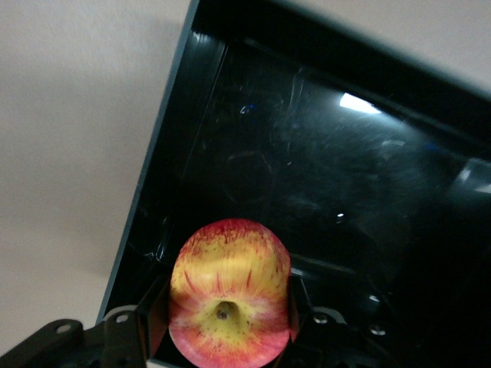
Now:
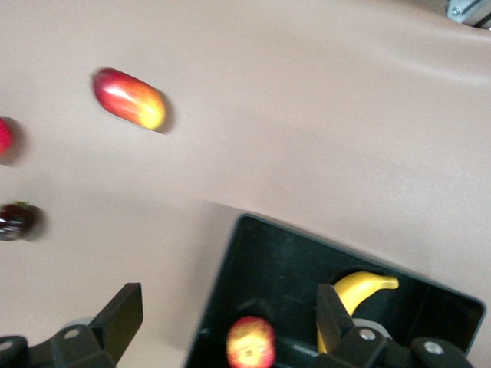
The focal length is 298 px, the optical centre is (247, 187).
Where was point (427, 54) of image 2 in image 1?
out of view
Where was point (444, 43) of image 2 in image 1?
out of view
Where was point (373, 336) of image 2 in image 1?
on the gripper
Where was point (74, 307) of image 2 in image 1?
out of view
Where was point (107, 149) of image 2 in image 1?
out of view
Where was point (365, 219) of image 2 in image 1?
[450, 48]
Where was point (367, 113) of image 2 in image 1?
out of view
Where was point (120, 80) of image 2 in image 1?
out of view
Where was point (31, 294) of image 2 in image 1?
out of view
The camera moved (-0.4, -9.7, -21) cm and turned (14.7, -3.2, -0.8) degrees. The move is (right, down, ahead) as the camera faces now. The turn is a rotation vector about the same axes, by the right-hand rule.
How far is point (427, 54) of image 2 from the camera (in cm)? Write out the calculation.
Match in image 1: out of view, so can't triangulate
Depth by eye ≈ 44.1 cm
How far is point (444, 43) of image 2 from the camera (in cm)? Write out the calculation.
Match in image 1: out of view, so can't triangulate
Depth by eye ≈ 43.8 cm
